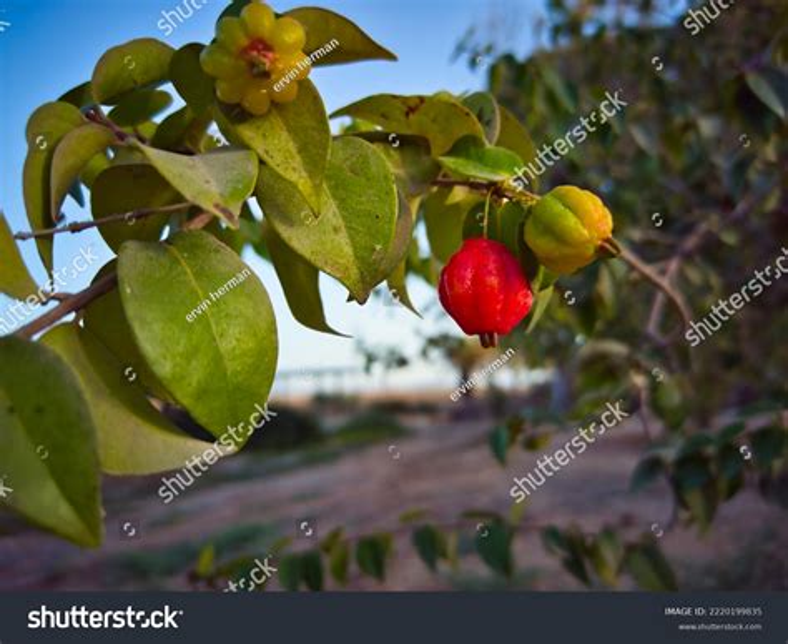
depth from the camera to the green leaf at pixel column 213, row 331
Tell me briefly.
Close to 27.8cm.
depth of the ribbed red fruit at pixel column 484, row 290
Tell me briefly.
Close to 31.4cm.
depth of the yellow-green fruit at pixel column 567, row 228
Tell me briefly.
Close to 30.3cm.
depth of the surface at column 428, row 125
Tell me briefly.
Close to 34.6cm.
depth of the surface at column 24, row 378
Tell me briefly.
Close to 25.7cm.
